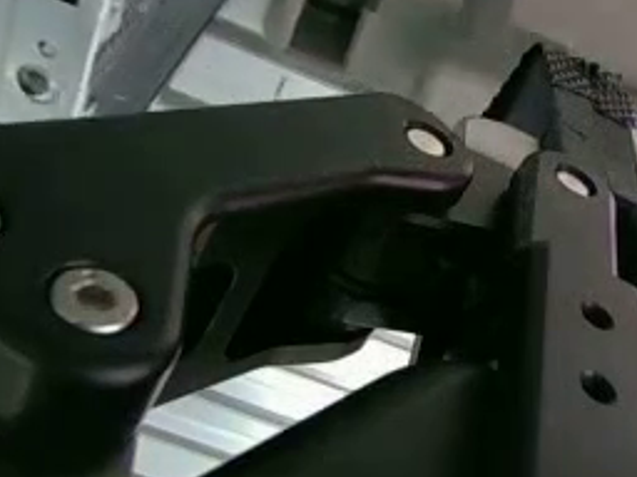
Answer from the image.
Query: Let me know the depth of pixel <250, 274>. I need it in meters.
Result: Pixel <250, 274> sits about 0.103 m away.
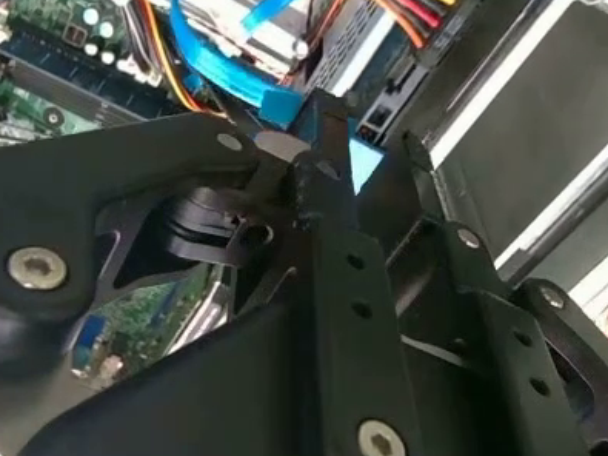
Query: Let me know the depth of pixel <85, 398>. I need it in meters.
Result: Pixel <85, 398> sits about 0.071 m away.
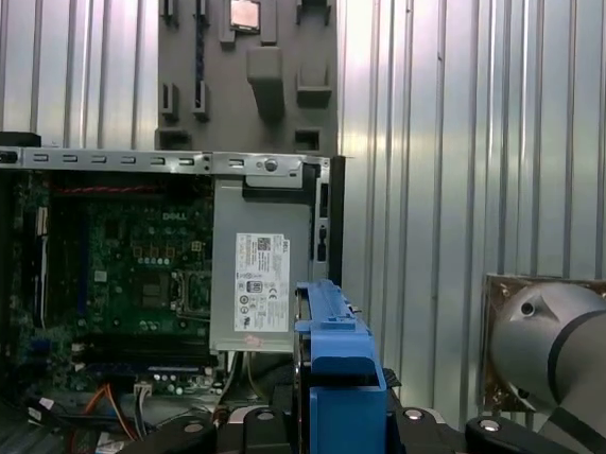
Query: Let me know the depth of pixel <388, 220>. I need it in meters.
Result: Pixel <388, 220> sits about 0.499 m away.
